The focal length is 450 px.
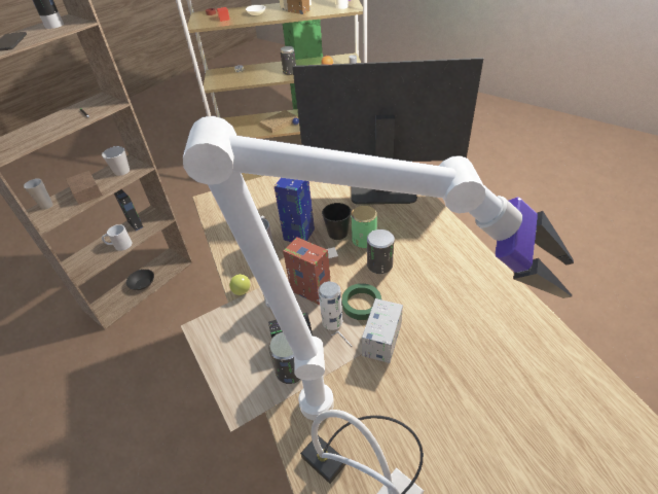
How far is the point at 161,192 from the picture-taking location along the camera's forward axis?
2.064m

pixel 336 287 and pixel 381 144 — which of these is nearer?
pixel 336 287

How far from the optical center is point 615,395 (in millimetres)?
980

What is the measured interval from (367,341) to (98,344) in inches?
59.76

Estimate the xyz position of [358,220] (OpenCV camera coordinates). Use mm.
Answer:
(83, -74, 1285)

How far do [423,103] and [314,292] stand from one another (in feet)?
2.117

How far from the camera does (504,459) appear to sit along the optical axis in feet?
2.955

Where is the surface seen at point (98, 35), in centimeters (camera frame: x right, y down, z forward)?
(-81.2, -74.3, 159.2)

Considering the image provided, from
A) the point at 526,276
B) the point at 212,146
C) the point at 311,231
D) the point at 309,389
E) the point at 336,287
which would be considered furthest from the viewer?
the point at 311,231

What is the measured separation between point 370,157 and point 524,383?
70.5 cm

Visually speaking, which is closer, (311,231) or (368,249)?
(368,249)

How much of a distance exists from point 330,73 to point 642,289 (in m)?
1.757

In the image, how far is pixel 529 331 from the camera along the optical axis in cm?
111.0

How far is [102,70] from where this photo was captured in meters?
1.728

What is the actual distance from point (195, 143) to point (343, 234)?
0.895 metres

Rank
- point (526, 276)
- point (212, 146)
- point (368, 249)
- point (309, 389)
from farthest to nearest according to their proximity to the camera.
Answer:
point (368, 249) > point (309, 389) > point (526, 276) > point (212, 146)

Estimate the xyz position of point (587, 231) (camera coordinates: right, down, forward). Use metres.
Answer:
(1.345, -0.083, 2.354)

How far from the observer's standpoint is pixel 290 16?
2.236m

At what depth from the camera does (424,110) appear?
134.9 centimetres

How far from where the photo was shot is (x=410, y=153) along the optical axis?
4.772 ft

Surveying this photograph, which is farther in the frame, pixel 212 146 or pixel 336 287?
pixel 336 287

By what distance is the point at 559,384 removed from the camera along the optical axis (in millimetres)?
1007

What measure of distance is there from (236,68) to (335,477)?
2.262 meters
